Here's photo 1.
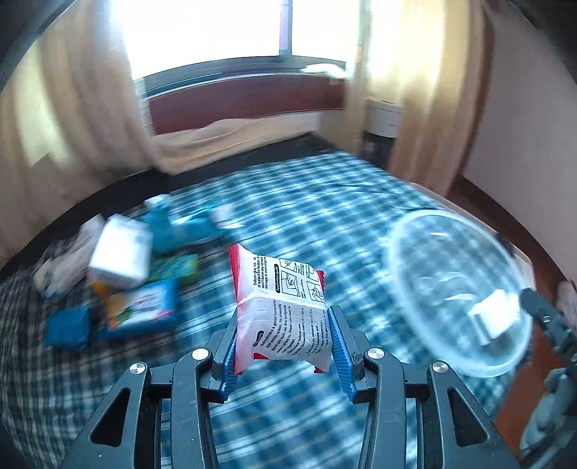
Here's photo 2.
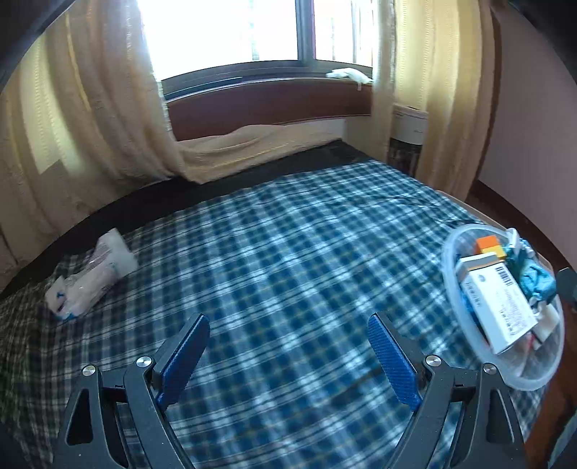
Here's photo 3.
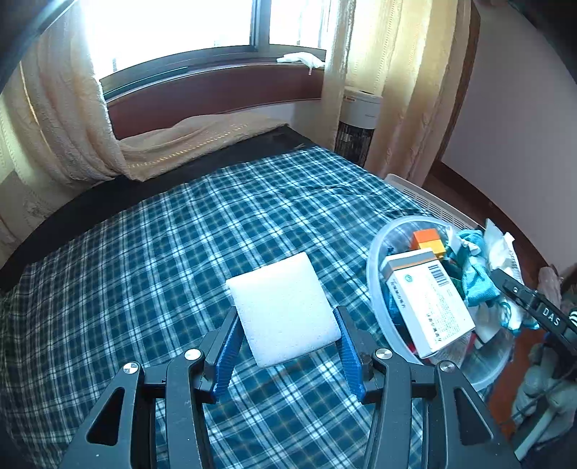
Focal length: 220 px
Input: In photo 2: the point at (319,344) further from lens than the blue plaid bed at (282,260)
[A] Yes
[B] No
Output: [B] No
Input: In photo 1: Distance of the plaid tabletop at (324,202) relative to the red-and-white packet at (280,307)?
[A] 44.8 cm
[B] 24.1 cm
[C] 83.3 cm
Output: [B] 24.1 cm
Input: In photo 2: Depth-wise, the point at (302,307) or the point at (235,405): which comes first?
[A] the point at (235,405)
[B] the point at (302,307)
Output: [A] the point at (235,405)
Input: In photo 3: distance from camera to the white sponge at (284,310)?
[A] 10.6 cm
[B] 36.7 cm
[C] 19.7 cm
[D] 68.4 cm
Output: [A] 10.6 cm
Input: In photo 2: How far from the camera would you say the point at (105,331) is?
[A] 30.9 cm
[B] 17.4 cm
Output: [B] 17.4 cm
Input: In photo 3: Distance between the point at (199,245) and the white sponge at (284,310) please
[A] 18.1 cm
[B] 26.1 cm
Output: [A] 18.1 cm
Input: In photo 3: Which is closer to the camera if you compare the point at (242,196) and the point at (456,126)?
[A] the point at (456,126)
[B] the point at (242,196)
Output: [B] the point at (242,196)
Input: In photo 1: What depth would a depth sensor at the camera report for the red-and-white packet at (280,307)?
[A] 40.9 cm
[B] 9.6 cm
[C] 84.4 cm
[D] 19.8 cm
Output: [B] 9.6 cm
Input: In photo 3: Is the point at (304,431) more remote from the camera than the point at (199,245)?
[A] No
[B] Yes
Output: [A] No
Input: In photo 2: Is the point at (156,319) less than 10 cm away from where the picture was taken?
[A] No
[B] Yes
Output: [A] No
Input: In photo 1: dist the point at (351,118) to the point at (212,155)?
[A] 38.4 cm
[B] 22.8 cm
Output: [A] 38.4 cm
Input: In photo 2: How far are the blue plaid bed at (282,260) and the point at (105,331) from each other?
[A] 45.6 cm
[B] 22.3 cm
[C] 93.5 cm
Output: [B] 22.3 cm
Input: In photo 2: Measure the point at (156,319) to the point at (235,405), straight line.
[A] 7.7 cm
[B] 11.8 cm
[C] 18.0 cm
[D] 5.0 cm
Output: [B] 11.8 cm
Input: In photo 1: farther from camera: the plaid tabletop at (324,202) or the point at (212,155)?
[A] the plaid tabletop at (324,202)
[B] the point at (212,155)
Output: [B] the point at (212,155)
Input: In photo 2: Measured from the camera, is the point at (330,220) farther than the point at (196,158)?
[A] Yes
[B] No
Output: [B] No
